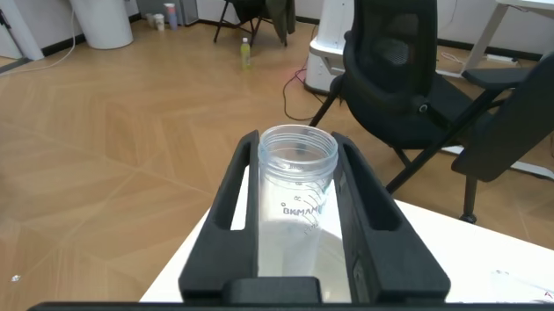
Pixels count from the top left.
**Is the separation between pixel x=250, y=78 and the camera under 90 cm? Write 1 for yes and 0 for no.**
0

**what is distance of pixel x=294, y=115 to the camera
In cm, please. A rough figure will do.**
Around 163 cm.

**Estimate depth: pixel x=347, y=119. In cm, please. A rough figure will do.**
Looks like 163 cm.

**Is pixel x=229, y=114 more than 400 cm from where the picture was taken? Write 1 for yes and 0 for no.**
0

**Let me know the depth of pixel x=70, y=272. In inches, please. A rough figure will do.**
I'd say 36 in.

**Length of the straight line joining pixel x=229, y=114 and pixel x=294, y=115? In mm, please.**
365 mm or so.

